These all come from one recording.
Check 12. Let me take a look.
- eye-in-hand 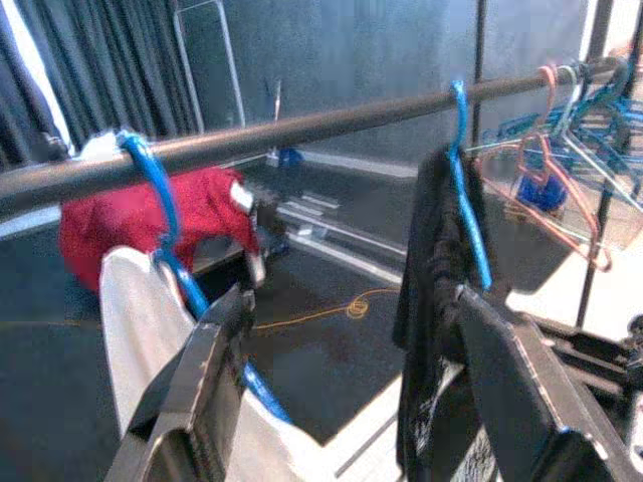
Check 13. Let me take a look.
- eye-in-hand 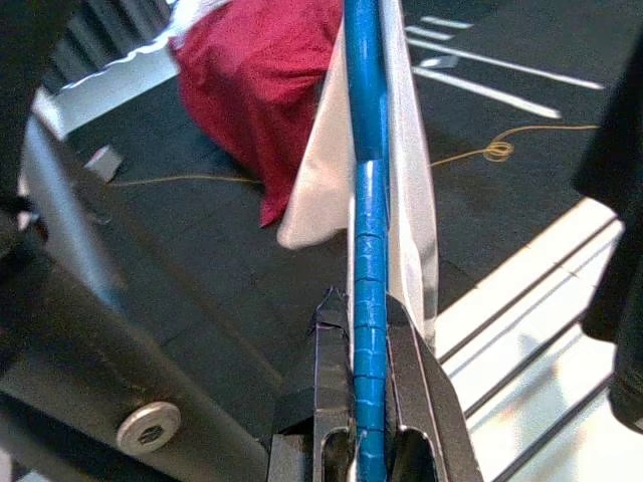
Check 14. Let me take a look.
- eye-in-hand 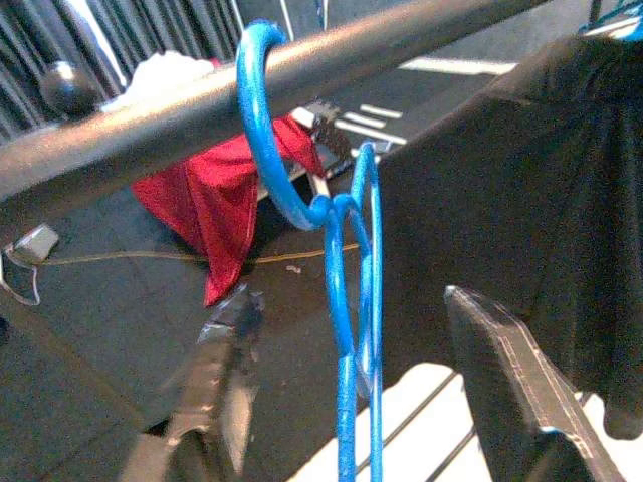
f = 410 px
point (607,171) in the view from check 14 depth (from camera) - 291 mm
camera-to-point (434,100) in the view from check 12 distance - 346 mm
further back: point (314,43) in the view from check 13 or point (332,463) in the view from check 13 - point (314,43) in the view from check 13
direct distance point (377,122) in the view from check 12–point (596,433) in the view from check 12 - 273 mm
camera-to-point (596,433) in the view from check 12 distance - 64 mm
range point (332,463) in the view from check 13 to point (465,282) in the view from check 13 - 943 mm
